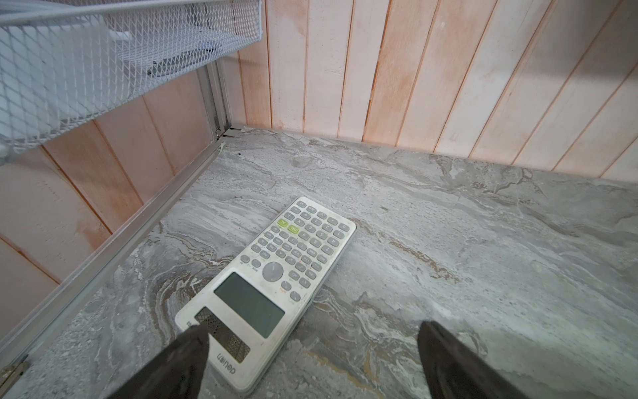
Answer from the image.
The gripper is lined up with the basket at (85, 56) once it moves 13 cm to the left and 10 cm up.
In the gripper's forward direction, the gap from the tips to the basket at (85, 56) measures 8 cm.
